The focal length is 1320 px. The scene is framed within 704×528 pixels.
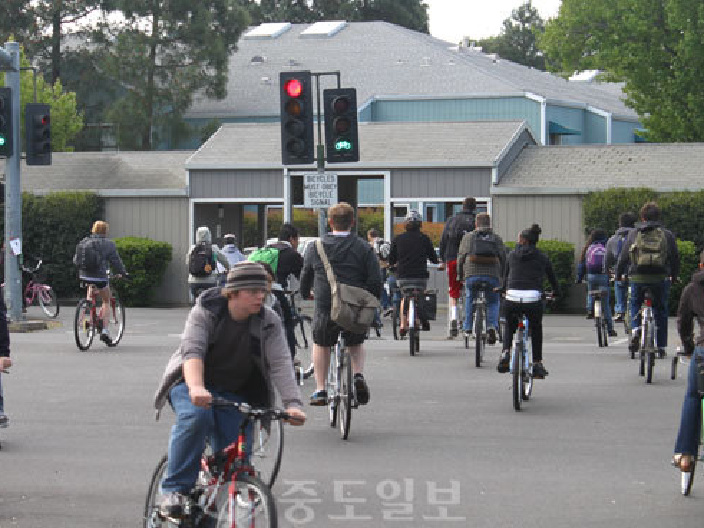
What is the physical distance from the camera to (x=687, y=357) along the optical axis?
971 cm

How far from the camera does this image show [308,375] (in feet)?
47.9

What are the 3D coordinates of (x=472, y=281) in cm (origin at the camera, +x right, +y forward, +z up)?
(145, 1594, -22)

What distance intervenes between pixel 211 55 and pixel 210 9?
1906mm

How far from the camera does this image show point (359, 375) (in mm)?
10905

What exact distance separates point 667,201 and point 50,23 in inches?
1453

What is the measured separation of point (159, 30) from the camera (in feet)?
161

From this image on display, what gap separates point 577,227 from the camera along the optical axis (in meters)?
27.0

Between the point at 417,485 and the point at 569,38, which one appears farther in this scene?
the point at 569,38

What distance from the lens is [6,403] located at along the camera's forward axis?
42.7 feet

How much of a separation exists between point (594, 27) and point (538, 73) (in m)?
8.91

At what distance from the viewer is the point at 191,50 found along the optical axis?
49.3 metres

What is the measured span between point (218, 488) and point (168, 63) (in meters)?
44.7

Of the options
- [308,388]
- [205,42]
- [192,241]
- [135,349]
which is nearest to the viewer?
[308,388]

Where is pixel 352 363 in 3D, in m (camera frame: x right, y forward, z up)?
(0.00, 10.81, -0.82)

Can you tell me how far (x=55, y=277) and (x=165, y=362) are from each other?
1405 centimetres

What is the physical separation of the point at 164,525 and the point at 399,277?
10949mm

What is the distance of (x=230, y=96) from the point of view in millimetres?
52037

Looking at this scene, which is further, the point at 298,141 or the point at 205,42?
the point at 205,42

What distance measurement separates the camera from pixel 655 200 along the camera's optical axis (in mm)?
25961

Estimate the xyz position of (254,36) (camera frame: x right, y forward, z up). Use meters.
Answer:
(-4.28, 57.81, 9.97)

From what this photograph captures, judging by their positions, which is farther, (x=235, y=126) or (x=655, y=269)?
(x=235, y=126)

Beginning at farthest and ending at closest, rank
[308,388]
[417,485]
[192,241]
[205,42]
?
[205,42] > [192,241] > [308,388] > [417,485]
